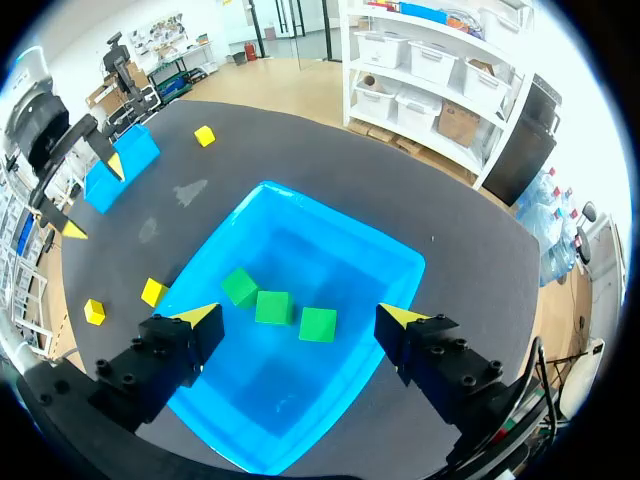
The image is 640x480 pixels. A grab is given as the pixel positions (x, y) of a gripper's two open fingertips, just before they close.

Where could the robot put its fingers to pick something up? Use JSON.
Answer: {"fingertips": [[317, 349], [318, 303]]}

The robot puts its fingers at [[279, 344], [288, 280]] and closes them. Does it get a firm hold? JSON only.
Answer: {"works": true}

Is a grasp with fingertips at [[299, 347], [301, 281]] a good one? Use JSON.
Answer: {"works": false, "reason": "blocked"}

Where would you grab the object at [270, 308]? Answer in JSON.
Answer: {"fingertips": [[278, 283], [278, 340]]}

